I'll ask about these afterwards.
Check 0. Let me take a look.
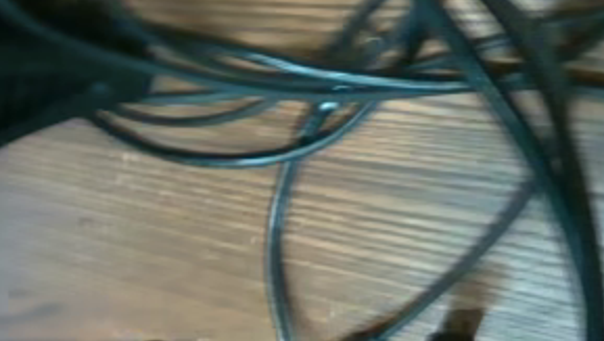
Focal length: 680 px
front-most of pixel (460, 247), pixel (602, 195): pixel (602, 195)
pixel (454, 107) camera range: 19.4 centimeters
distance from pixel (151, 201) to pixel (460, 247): 12.5 centimeters
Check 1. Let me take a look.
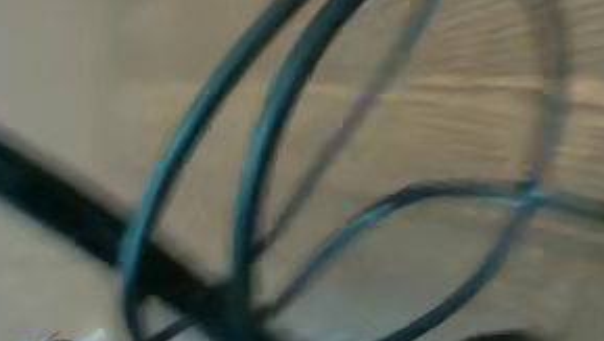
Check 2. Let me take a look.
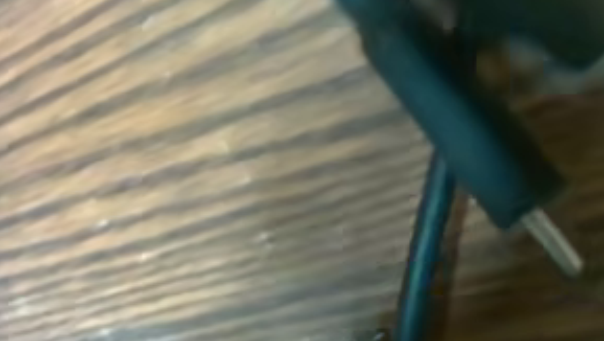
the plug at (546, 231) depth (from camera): 8.2 centimeters
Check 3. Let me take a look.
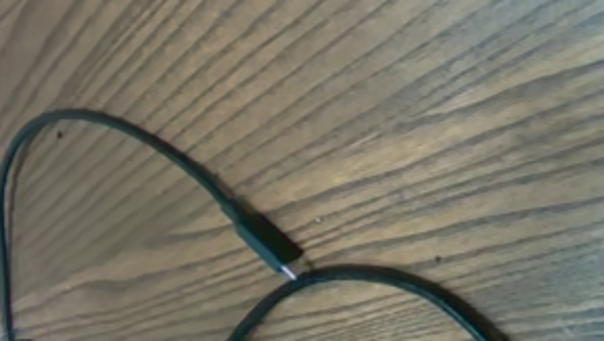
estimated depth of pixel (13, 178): 36.1 centimeters
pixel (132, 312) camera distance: 32.9 centimeters
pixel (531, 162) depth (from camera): 18.9 centimeters
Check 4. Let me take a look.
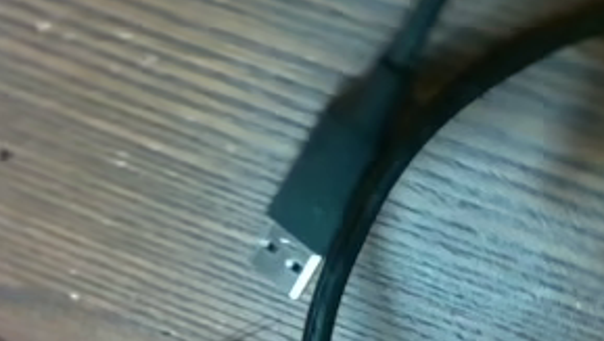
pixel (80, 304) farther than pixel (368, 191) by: 4.7 centimeters
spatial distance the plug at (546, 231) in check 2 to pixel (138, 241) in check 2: 6.7 centimeters
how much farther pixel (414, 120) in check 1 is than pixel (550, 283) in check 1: 8.6 centimeters
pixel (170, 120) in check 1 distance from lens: 72.4 centimeters
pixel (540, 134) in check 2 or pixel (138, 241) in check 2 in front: pixel (540, 134) in check 2
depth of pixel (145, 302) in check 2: 12.1 centimeters
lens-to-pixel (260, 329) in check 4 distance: 15.0 centimeters
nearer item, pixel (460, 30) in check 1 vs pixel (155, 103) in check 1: pixel (460, 30) in check 1
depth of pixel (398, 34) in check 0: 19.3 centimeters
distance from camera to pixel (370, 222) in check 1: 42.2 centimeters
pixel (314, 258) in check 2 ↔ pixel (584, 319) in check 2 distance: 3.9 centimeters
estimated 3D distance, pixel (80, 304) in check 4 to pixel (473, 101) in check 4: 10.5 centimeters
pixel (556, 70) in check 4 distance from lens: 10.1 centimeters
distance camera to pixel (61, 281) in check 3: 35.9 centimeters
